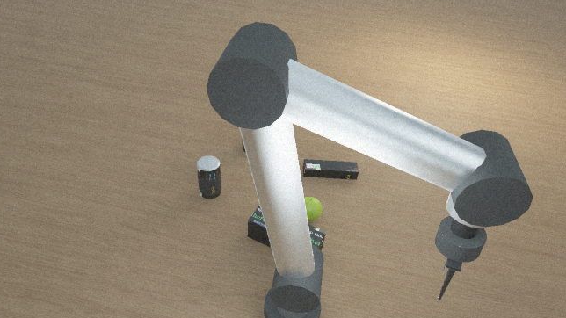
**Question:** Depth ordering question: the box at (330, 169) in front of the spot at (241, 106) relative to the camera?
**Answer:** no

**Question:** I want to know how far the spot at (489, 236) is from the can at (209, 177). Answer in inches. Digits only.
**Answer:** 33.1

**Question:** Please report the distance between the lens and the spot at (489, 236). Answer in inches. Digits only.
**Answer:** 45.1

**Question:** how far is it the box at (330, 169) to the spot at (369, 110)
Answer in inches. Digits only.
**Answer:** 29.6

**Question:** Depth ordering question: the spot at (501, 174) in front of the can at (209, 177) relative to the camera?
**Answer:** yes

**Question:** Check which of the spot at (315, 226) and the spot at (369, 110) is farther from the camera.
**Answer:** spot at (315, 226)

**Question:** How far is the spot at (246, 160) from where the picture was taken (inches)? Digits only.
**Answer:** 52.2

